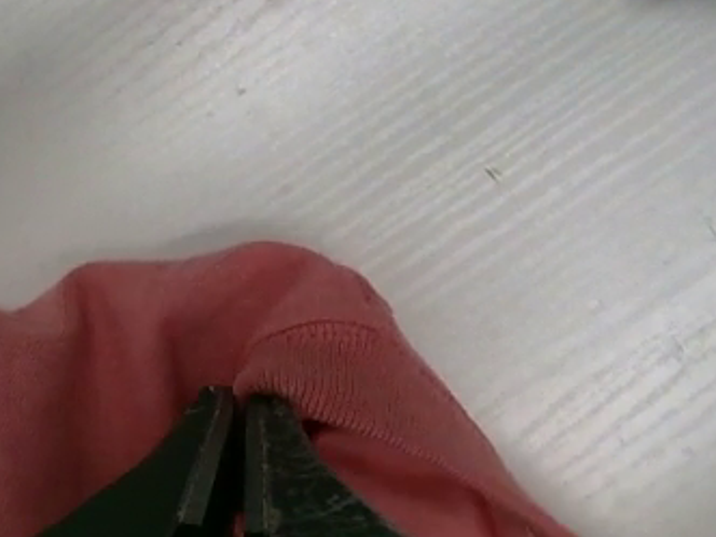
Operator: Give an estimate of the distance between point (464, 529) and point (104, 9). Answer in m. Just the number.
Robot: 0.119
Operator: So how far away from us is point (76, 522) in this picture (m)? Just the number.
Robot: 0.083
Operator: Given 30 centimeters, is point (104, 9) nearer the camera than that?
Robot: Yes.
